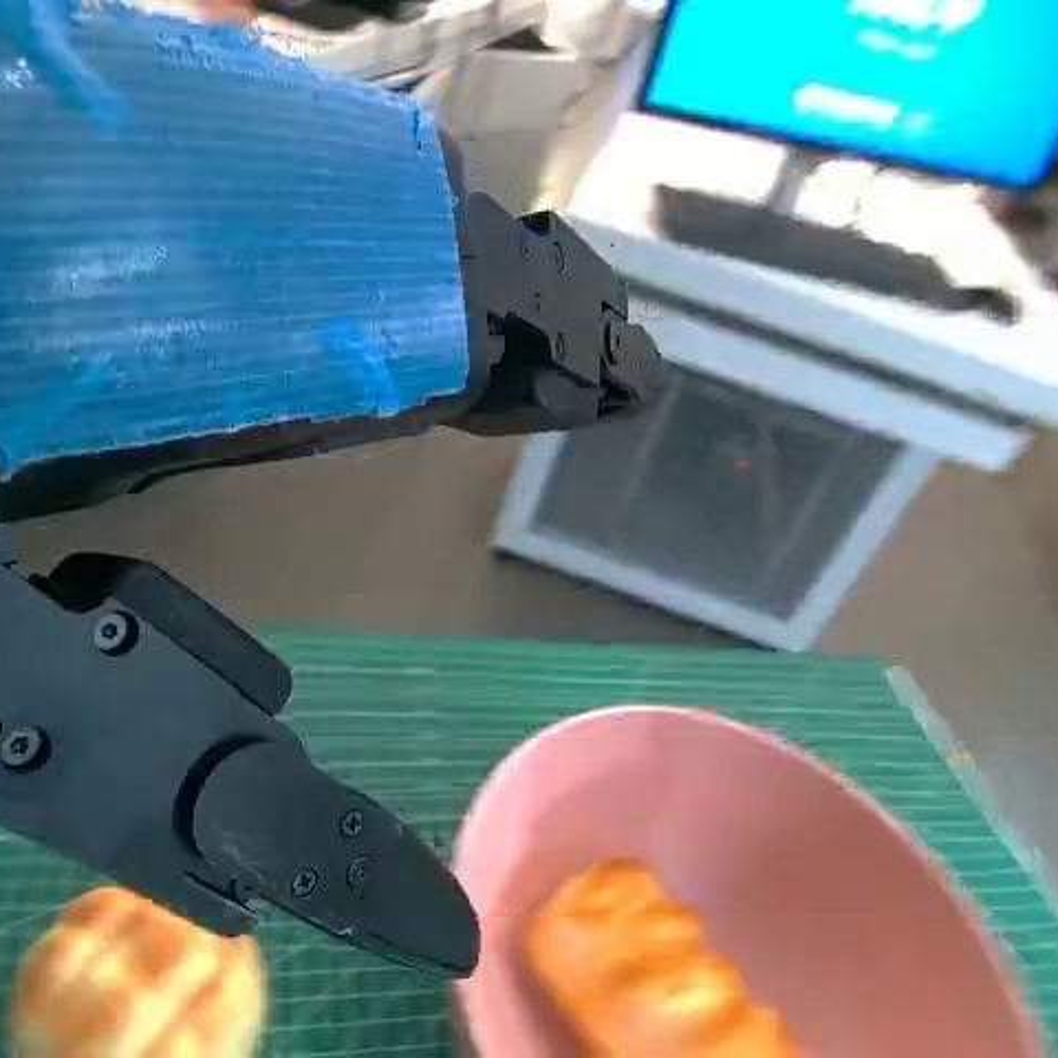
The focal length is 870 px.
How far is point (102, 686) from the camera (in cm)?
8.0
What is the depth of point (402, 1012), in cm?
32.2
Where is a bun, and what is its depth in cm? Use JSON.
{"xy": [135, 984], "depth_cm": 26.1}
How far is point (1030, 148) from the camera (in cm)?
107.7
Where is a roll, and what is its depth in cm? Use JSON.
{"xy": [657, 979], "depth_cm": 30.4}
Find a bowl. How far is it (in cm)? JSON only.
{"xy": [867, 884], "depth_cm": 33.6}
